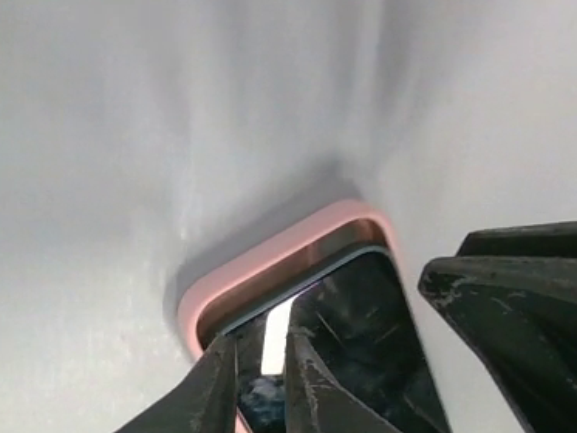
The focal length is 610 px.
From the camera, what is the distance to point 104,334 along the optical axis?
17.2 centimetres

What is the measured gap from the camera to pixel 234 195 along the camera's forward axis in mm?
178

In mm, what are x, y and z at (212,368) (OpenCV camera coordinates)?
(-15, 30, 116)

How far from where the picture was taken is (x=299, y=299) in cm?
18.6

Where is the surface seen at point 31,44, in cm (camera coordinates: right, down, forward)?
(-6.0, -4.0, 14.1)

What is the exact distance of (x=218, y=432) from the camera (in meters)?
0.089

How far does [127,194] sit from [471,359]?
16.8 cm

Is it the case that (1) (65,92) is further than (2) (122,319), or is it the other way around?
(2) (122,319)

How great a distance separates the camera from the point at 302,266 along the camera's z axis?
0.189 metres

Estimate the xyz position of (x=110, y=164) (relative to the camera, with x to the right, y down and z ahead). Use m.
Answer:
(-0.047, -0.014, 0.158)

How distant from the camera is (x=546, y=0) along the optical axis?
0.211m

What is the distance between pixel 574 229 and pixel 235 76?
0.313 ft

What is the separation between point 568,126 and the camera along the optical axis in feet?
0.778

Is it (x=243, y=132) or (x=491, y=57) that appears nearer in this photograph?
(x=243, y=132)

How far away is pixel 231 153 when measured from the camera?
17.4cm

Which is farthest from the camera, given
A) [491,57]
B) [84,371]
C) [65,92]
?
[491,57]

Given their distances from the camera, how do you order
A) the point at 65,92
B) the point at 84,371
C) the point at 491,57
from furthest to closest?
1. the point at 491,57
2. the point at 84,371
3. the point at 65,92

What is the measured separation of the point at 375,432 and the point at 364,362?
11.5 cm

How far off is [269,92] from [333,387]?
95 mm

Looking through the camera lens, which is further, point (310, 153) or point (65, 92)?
point (310, 153)

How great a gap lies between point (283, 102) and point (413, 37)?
47mm

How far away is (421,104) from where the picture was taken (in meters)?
0.200
